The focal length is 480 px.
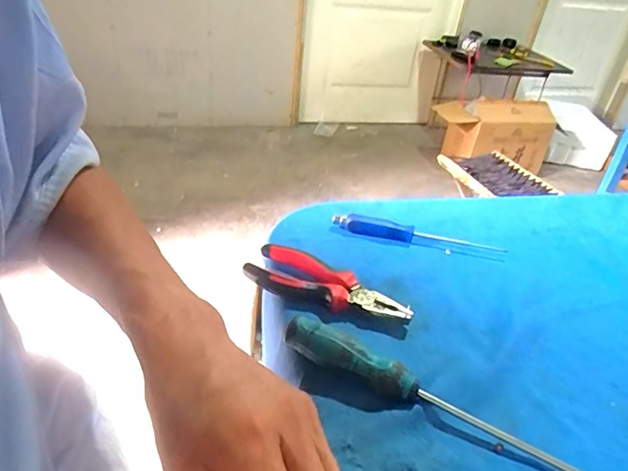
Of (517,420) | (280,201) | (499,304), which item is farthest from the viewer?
(280,201)

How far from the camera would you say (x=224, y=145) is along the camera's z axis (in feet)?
7.314

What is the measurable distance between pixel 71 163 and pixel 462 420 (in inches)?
13.45

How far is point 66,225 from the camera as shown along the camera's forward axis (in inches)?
13.24

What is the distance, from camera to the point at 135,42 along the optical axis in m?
2.089

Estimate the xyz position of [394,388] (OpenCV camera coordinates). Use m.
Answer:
(0.058, 0.110, 0.347)

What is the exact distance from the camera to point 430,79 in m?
2.385

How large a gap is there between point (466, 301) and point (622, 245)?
25.0 cm

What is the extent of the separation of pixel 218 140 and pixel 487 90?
142.1 cm

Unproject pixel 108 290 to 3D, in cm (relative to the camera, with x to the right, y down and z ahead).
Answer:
(-13.6, 3.6, 32.0)

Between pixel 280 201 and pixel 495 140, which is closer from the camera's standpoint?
pixel 280 201

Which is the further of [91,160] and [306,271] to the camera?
[306,271]

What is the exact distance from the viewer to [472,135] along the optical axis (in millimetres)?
2075

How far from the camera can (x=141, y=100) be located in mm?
2193

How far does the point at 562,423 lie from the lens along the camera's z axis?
360mm

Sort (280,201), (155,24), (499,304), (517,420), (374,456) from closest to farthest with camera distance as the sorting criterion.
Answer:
1. (374,456)
2. (517,420)
3. (499,304)
4. (280,201)
5. (155,24)

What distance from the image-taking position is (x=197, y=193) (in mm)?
1872

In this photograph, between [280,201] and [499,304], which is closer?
[499,304]

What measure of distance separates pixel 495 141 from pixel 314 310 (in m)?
1.901

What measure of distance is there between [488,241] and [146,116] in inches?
79.42

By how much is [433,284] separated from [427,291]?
1.4 centimetres

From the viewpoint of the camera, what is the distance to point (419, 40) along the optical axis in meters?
2.315

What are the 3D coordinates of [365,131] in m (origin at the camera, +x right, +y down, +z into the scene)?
(0.274, -0.549, 2.553)
